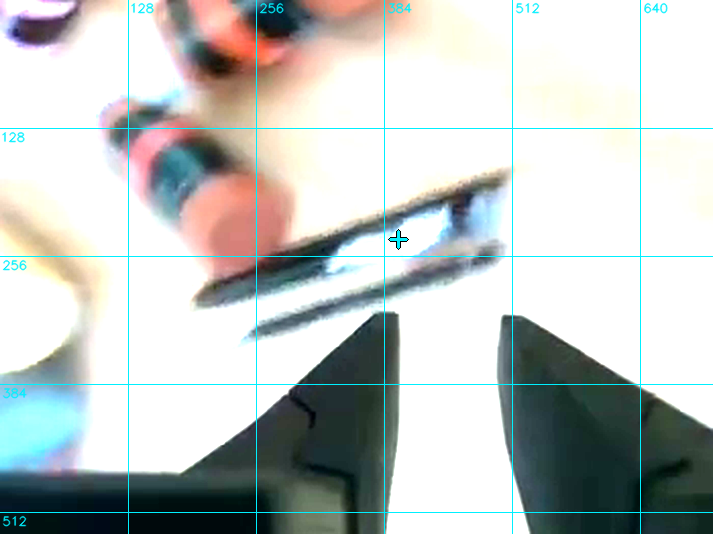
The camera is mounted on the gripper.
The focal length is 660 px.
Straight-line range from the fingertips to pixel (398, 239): 2.9 in.
